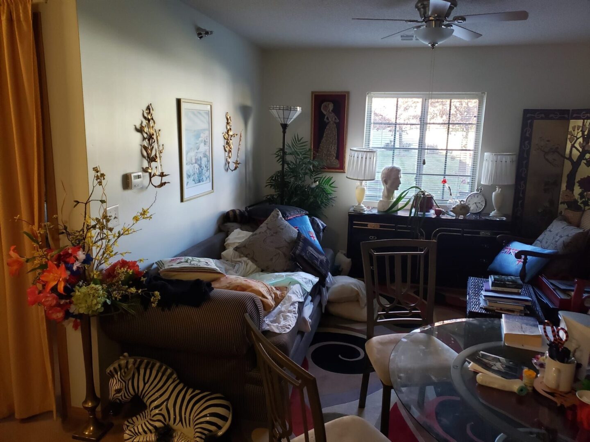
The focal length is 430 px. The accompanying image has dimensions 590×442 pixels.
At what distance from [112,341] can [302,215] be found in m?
2.09

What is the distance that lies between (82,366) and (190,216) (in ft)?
4.28

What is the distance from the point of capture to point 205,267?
2.58m

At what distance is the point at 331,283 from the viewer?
3.72 metres

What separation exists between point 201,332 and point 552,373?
4.85 feet

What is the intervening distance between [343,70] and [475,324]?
3.25 metres

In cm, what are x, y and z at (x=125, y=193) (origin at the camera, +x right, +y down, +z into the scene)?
(-96, -15, 245)

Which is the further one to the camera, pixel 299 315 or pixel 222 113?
pixel 222 113

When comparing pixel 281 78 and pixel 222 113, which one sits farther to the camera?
pixel 281 78

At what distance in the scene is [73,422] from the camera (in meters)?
2.34

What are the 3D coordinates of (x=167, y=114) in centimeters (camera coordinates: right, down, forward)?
(-84, -71, 288)

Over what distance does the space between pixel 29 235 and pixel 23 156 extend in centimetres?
41

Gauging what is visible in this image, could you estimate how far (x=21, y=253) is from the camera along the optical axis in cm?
220

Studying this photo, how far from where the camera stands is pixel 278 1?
287cm

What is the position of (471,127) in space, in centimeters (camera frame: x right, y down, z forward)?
(184, -97, 452)

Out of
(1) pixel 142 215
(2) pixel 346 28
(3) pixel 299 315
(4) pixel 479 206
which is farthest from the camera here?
(4) pixel 479 206

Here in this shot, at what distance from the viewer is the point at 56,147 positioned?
7.02 feet

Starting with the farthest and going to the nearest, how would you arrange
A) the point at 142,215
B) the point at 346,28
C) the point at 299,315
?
the point at 346,28, the point at 299,315, the point at 142,215

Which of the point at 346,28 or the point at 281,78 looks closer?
the point at 346,28

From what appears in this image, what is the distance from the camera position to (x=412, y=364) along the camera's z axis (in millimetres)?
1796

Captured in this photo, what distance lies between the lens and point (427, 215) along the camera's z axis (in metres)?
4.34

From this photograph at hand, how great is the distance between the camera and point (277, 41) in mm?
4258

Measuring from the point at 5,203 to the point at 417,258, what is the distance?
3.44 metres
